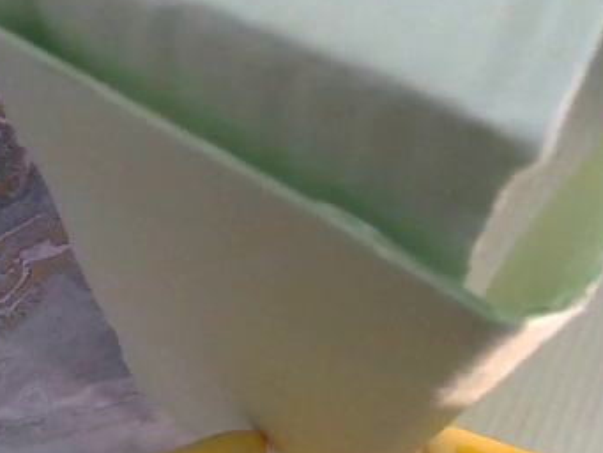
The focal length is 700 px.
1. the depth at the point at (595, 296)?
approximately 16.1 centimeters
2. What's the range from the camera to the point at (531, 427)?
approximately 14.6 centimeters
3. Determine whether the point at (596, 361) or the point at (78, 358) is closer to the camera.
the point at (78, 358)
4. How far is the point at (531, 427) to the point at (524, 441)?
approximately 0.4 centimeters
